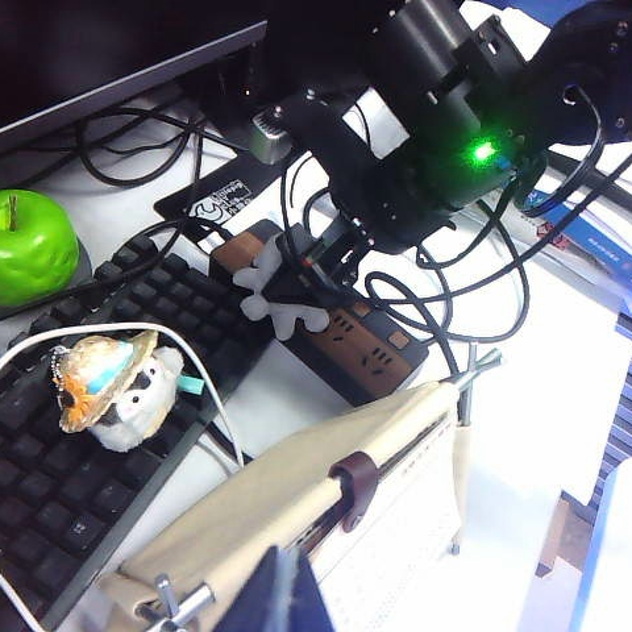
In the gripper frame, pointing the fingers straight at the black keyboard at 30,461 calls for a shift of 17.6 cm left and 16.5 cm down.
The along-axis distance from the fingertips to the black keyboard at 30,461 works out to 20.0 cm.
